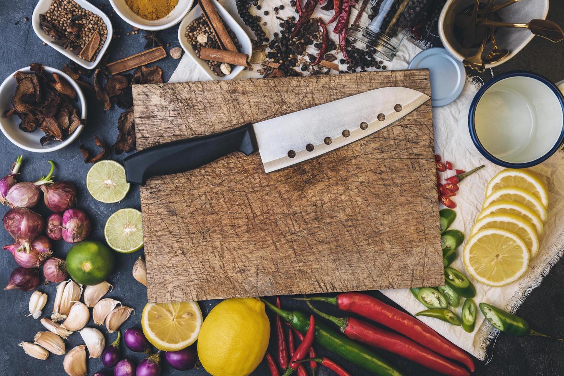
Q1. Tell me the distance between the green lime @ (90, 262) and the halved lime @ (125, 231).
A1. around 4.4 cm

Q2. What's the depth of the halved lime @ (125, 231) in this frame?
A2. around 42.1 cm

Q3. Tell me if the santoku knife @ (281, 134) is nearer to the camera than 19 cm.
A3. no

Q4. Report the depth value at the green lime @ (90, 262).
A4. around 40.4 cm

